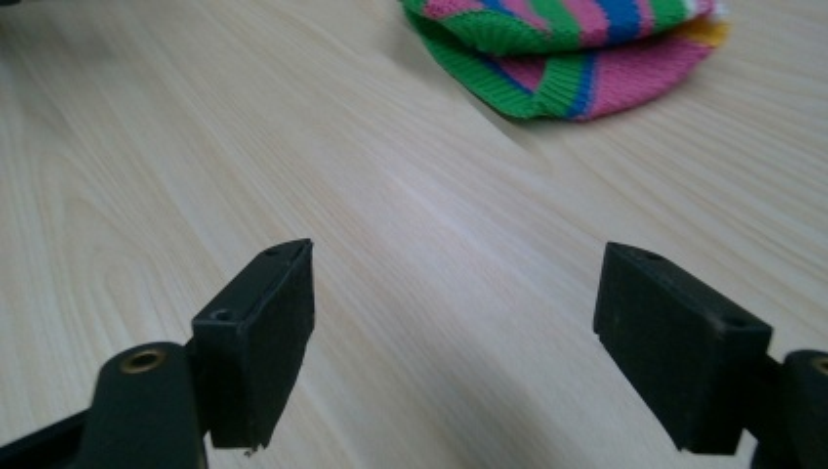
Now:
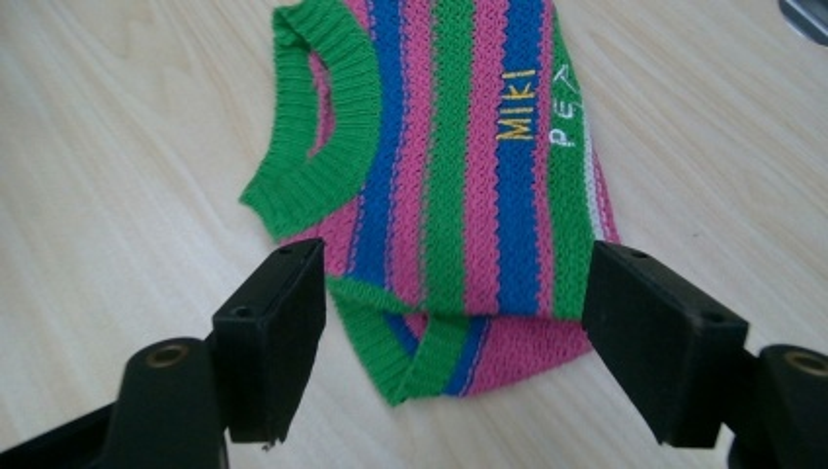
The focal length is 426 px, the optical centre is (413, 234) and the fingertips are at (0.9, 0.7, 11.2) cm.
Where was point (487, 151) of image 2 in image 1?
out of view
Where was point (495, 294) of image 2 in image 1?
[602, 16]
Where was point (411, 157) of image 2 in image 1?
out of view
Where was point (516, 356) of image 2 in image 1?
[624, 87]
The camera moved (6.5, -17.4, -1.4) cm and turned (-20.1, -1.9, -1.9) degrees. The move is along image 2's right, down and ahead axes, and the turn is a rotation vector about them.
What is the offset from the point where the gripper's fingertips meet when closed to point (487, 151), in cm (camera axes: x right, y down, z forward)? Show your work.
Same point in image 1: out of view, so can't triangulate
Depth ≈ 17.8 cm
Right of the camera = (x − centre x) × depth / focal length = (487 − 413) × 17.8 / 426 = 3.1 cm
Down from the camera = (y − centre y) × depth / focal length = (151 − 234) × 17.8 / 426 = -3.5 cm
From the fingertips = (right, down, depth) − fingertips = (3.1, -3.5, 17.8) − (0.9, 0.7, 11.2) = (2.2, -4.2, 6.6) cm
If I closed now, would that point be between the fingertips? no
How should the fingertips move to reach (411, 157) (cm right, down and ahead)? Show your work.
Same point in image 1: out of view, so can't triangulate
Depth ≈ 18.1 cm
Right of the camera = (x − centre x) × depth / focal length = (411 − 413) × 18.1 / 426 = -0.1 cm
Down from the camera = (y − centre y) × depth / focal length = (157 − 234) × 18.1 / 426 = -3.3 cm
From the fingertips = (right, down, depth) − fingertips = (-0.1, -3.3, 18.1) − (0.9, 0.7, 11.2) = (-1.0, -4.0, 6.9) cm
If I closed now, would that point be between the fingertips? no
